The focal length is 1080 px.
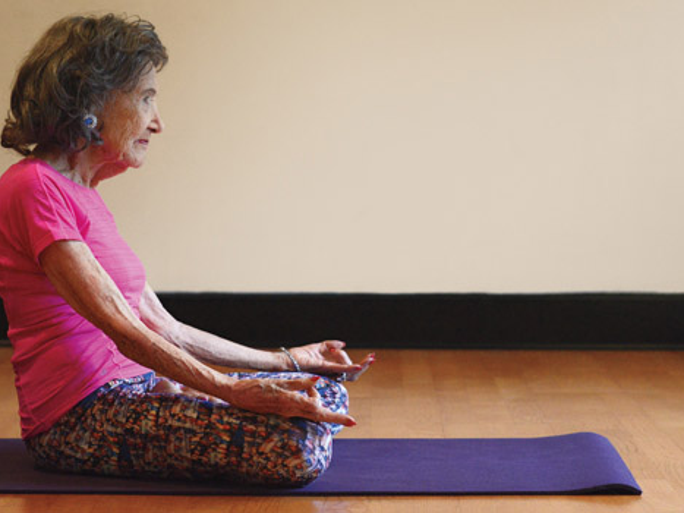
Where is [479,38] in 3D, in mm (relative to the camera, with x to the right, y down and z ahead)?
(514, -812, 4041)

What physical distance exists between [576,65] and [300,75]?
103 centimetres

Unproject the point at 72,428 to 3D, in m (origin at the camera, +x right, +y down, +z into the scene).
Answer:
(-0.60, 0.39, 2.43)

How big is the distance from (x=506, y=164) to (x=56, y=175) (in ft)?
6.95

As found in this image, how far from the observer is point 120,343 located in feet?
7.58

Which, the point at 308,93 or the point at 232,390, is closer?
the point at 232,390

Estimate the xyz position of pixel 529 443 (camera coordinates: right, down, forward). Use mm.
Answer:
(485, 483, 2802)

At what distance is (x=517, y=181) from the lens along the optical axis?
161 inches

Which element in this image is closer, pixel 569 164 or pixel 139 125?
pixel 139 125

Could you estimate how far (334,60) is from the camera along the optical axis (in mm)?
4082

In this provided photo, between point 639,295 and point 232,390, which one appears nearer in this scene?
point 232,390

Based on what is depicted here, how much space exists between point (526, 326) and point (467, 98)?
89 cm

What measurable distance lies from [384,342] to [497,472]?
5.39ft

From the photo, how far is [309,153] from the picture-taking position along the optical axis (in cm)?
413

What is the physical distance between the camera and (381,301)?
4.17 meters

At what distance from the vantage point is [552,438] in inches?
112

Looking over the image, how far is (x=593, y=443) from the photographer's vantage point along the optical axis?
2.75 m

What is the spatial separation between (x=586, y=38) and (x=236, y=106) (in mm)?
1333

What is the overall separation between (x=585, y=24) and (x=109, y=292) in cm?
239

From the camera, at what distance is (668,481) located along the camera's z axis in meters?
2.54

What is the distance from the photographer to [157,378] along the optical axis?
2.69 metres
